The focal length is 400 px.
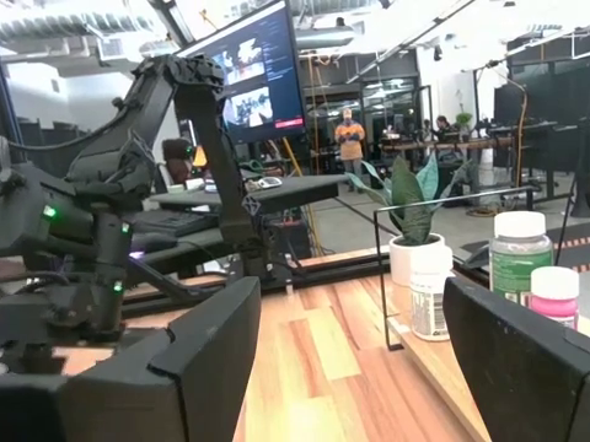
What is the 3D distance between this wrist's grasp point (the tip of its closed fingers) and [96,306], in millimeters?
331

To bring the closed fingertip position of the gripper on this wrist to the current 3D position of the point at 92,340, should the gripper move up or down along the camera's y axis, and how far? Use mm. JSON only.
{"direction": "down", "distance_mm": 89}

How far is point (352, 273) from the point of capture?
760mm

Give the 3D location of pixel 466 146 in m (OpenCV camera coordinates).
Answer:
(1.836, -0.795, 4.123)

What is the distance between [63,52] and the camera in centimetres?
430.1

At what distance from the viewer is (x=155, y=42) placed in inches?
174.53

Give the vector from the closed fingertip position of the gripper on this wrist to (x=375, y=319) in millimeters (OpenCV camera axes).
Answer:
(102, 127, 468)

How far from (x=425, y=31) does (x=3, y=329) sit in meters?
5.14

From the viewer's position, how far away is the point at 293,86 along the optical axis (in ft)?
3.62

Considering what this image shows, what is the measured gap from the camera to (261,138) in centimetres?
124.7

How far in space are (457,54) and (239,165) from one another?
193.13 inches

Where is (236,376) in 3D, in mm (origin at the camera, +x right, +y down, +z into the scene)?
(-12, 33, 85)

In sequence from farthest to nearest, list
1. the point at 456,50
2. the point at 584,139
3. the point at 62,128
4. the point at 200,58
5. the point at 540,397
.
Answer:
the point at 456,50, the point at 62,128, the point at 584,139, the point at 200,58, the point at 540,397

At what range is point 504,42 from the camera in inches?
174.45

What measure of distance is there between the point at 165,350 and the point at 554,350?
6.4 cm

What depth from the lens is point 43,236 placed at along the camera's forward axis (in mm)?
331

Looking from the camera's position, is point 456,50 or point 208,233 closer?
point 208,233

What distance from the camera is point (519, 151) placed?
350.8 cm

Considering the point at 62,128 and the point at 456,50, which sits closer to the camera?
the point at 62,128

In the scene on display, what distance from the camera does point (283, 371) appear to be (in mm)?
482

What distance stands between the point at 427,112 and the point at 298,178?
13.011 ft

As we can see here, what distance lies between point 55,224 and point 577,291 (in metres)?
0.46

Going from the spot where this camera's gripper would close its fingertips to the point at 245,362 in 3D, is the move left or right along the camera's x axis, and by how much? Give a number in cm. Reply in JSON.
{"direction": "left", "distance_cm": 2.9}

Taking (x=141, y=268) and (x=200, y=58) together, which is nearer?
(x=200, y=58)

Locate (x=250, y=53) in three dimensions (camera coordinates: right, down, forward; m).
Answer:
(-0.130, -0.493, 1.175)

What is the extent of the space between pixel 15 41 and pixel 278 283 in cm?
470.6

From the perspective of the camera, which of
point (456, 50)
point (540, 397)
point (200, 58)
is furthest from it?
point (456, 50)
